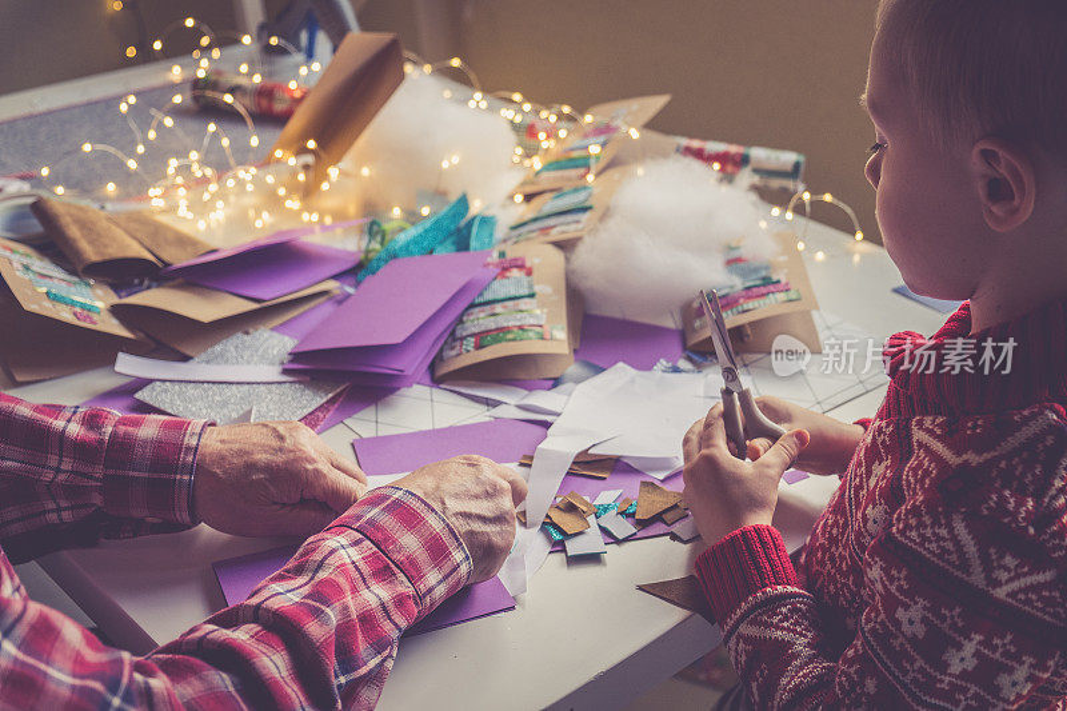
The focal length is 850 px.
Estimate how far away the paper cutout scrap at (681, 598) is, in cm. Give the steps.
Opposite edges: (636, 586), (714, 622)
Physical size ≈ 6.1 cm
Apparent size = sqrt((714 - 636)^2 + (622 - 586)^2) = 86 px
Distance from the camera = focal length * physical size / apparent size = 850 * 6.1 / 86 = 60.3 cm
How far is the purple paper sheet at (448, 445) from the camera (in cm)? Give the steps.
Opposite edges: (355, 456), (545, 436)
Physical size ≈ 17.3 cm
Apparent size = sqrt((545 - 355)^2 + (456 - 436)^2) = 191 px
Distance from the camera = focal length * physical size / apparent size = 850 * 17.3 / 191 = 77.0 cm
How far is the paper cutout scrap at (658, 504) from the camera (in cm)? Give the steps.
Opposite edges: (636, 501), (681, 501)
Physical size ≈ 3.8 cm
Apparent size = 681 - 636 = 45 px
Distance from the camera = focal length * physical size / apparent size = 850 * 3.8 / 45 = 71.8 cm
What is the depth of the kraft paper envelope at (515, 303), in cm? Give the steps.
Opposite edges: (434, 359), (574, 359)
Physical size ≈ 14.4 cm
Apparent size = 574 - 434 = 140 px
Distance from the camera = focal length * physical size / apparent size = 850 * 14.4 / 140 = 87.4 cm
